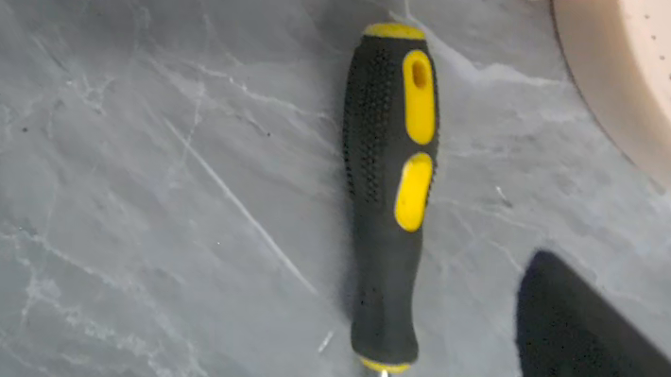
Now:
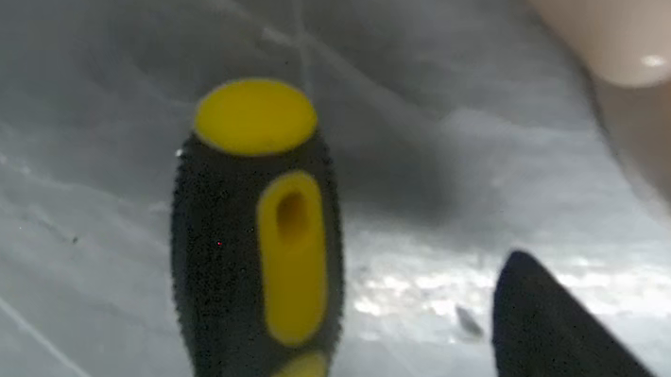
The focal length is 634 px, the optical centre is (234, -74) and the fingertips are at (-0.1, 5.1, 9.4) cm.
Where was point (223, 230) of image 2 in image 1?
[384, 74]
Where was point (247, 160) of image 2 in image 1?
[396, 40]
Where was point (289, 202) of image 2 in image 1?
[417, 66]
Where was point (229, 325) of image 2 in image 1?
[385, 128]
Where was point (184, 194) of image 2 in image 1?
[358, 62]
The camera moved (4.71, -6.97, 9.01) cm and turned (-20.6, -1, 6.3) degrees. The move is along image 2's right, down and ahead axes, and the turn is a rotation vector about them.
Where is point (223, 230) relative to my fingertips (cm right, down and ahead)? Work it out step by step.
Match in image 1: (384, 74)
Lens distortion: small
With the camera's turn undone = (384, 74) rotated by (20.6, 1, -6.3) degrees = (396, -174)
Shift in y = -174 − 230 = -404 px
Pixels from centre = -174 − (-74) = -100 px
Depth = (focal length × move down − pixels from centre × move ahead) ÷ shift = (634 × (-6.97) − (-100) × 9.01) ÷ (-404) = (-4418.98 − (-901)) ÷ (-404) = -3517.98 ÷ (-404) = 8.7 cm
Right of the camera ≈ -0.1 cm
Down from the camera ≈ 3.9 cm
From the fingertips = (right, down, depth) − fingertips = (-0.1, 3.9, 8.7) − (-0.1, 5.1, 9.4) = (0.0, -1.2, -0.7) cm
Is that point where the fingertips would close? maybe
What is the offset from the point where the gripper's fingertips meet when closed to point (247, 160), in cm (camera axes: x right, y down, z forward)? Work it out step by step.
Match in image 1: (396, 40)
Lens distortion: small
With the camera's turn undone = (396, 40) rotated by (20.6, 1, -6.3) degrees = (408, -209)
Shift in y = -209 − 160 = -369 px
Pixels from centre = -209 − (-74) = -135 px
Depth = (focal length × move down − pixels from centre × move ahead) ÷ shift = (634 × (-6.97) − (-135) × 9.01) ÷ (-369) = (-4418.98 − (-1216.35)) ÷ (-369) = -3202.63 ÷ (-369) = 8.7 cm
Right of the camera ≈ 0.2 cm
Down from the camera ≈ 3.0 cm
From the fingertips = (right, down, depth) − fingertips = (0.2, 3.0, 8.7) − (-0.1, 5.1, 9.4) = (0.3, -2.1, -0.7) cm
Is that point where the fingertips would close? no
